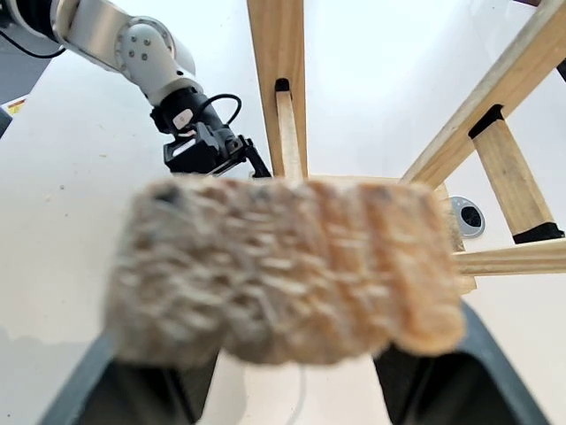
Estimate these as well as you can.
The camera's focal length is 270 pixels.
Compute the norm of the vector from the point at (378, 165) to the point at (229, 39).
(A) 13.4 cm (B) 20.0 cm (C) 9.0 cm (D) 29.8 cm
D
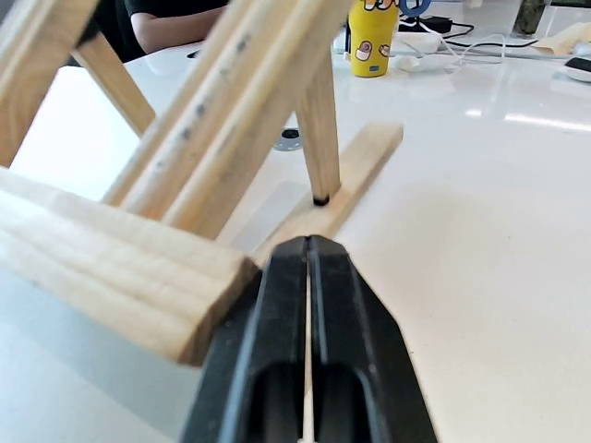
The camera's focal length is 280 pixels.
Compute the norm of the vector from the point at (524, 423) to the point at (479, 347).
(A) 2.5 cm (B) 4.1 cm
B
